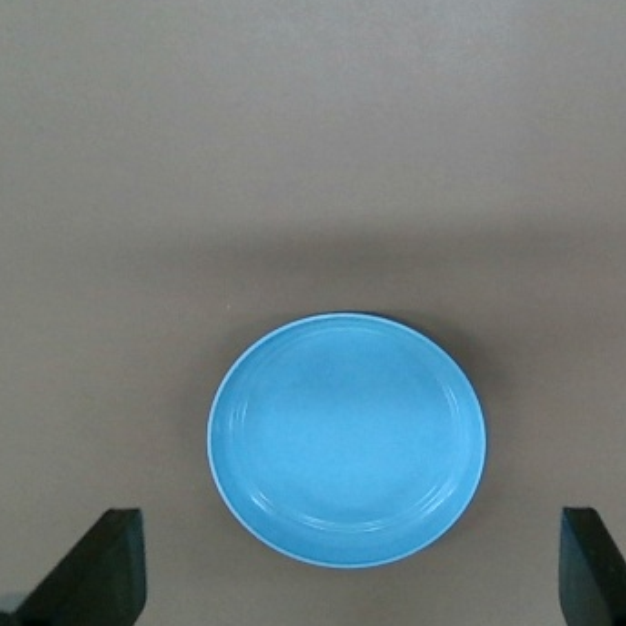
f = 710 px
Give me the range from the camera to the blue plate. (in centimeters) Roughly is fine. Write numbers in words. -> Fifty-two centimetres
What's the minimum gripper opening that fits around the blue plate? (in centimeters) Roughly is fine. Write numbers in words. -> Twenty centimetres
